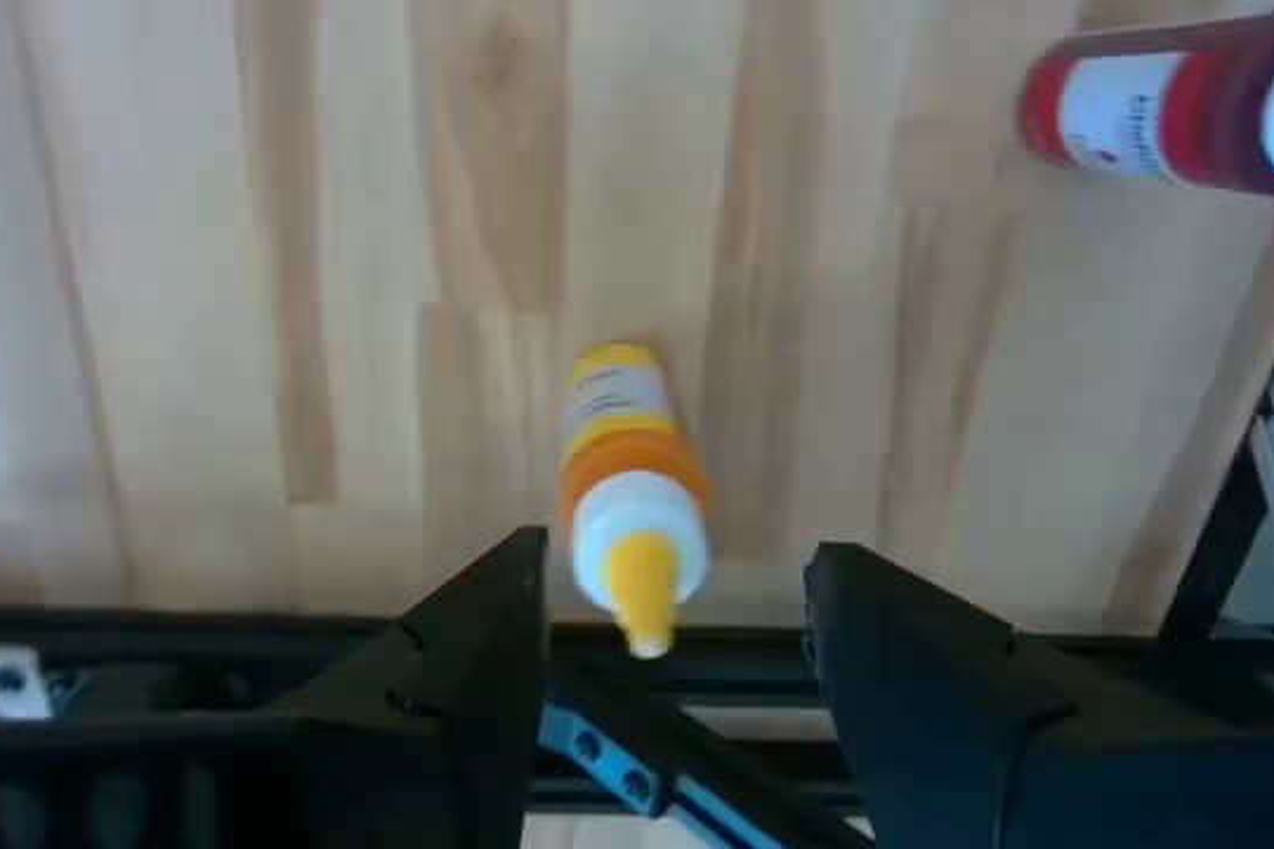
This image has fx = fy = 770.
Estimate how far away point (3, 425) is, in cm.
23.6
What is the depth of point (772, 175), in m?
0.220
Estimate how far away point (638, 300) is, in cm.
23.2
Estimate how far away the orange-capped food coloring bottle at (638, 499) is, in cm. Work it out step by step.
Actual span ≈ 3.1 cm
Opposite edges: (561, 504), (705, 495)
Span in the image = √((705 − 561)² + (504 − 495)²) = 144 px
Distance = focal length × actual span ÷ span in the image = 770 × 3.1 ÷ 144 = 16.6 cm
